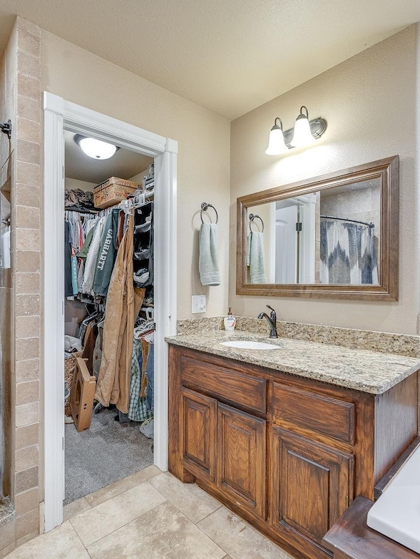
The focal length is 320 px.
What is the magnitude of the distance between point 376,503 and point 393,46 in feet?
6.69

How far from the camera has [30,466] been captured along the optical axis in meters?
1.51

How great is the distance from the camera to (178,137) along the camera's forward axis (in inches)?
86.1

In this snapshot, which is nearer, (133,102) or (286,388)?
(286,388)

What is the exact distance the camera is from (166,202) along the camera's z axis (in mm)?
2098

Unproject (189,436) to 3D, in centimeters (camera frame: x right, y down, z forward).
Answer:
(-12, 93, 190)

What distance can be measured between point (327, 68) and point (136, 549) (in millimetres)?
2705

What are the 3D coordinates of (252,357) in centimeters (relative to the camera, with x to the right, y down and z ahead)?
(20, 37, 152)

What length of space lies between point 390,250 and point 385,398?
78 cm

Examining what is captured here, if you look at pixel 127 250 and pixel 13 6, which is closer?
pixel 13 6

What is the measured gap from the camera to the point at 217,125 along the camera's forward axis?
245 centimetres

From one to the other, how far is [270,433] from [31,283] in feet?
4.33

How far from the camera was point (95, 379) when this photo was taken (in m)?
2.58

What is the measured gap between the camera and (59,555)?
4.64ft

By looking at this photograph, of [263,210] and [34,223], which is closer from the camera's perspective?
[34,223]

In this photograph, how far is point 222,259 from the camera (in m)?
2.47

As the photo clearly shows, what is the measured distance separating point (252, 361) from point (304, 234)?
947 mm

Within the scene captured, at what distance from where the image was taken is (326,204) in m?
1.94

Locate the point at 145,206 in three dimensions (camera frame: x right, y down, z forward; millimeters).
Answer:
(-538, -604, 2688)

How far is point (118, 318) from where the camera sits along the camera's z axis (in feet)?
8.77

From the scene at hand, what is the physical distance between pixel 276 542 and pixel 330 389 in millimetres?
841

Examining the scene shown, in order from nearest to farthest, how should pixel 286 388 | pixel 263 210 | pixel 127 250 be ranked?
pixel 286 388 < pixel 263 210 < pixel 127 250

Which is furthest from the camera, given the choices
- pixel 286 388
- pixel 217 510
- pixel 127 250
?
pixel 127 250
